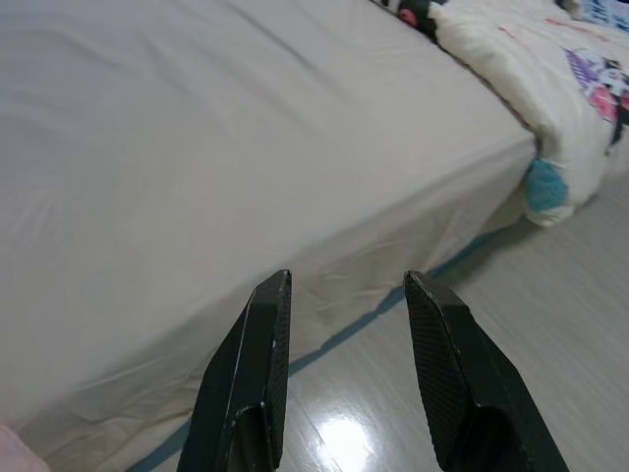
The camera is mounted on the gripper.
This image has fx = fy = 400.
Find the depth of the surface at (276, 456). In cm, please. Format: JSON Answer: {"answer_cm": 7.8}
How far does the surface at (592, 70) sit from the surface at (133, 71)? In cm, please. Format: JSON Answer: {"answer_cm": 76.8}
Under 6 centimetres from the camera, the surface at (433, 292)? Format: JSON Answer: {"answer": false}
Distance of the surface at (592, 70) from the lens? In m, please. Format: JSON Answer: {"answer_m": 0.722}
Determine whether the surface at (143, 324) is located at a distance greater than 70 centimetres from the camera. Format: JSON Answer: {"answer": false}
